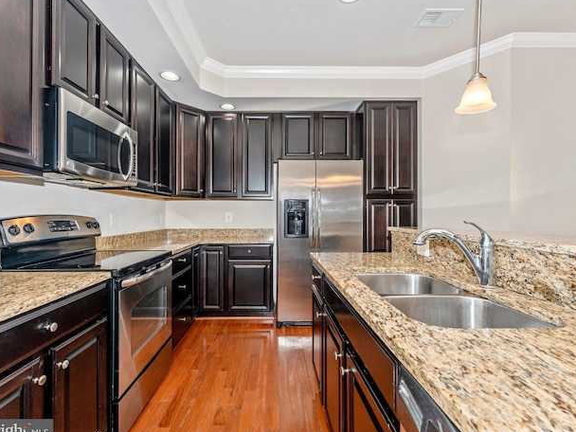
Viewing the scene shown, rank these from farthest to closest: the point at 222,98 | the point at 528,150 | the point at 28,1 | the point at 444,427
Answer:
the point at 222,98 > the point at 528,150 > the point at 28,1 > the point at 444,427

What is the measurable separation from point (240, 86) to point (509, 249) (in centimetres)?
263

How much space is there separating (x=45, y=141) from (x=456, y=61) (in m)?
3.24

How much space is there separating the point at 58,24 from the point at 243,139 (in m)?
2.06

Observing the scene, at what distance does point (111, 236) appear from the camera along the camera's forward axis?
2.44 metres

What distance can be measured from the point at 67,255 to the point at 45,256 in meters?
0.19

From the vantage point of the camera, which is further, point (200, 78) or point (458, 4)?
point (200, 78)

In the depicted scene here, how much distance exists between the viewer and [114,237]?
247 centimetres

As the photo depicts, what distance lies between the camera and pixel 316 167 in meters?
3.08

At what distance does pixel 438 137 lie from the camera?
2966 millimetres

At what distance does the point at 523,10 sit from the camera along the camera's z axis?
2.20 meters

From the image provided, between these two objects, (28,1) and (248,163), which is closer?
(28,1)

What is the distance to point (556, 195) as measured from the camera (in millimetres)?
2466

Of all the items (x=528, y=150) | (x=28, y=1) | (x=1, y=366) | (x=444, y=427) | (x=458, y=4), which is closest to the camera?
(x=444, y=427)

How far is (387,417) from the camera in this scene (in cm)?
78

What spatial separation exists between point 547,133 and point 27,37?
3441 mm

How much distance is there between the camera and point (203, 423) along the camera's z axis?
1684 millimetres

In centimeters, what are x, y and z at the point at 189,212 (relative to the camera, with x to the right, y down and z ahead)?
(-125, -4, 377)

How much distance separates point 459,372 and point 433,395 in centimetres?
7

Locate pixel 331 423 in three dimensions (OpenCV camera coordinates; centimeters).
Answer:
(22, 106, 153)

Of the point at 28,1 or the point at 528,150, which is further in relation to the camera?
the point at 528,150

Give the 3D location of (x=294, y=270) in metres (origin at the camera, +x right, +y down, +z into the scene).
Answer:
(0.06, 0.56, 3.12)

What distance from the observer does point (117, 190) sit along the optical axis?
235 cm
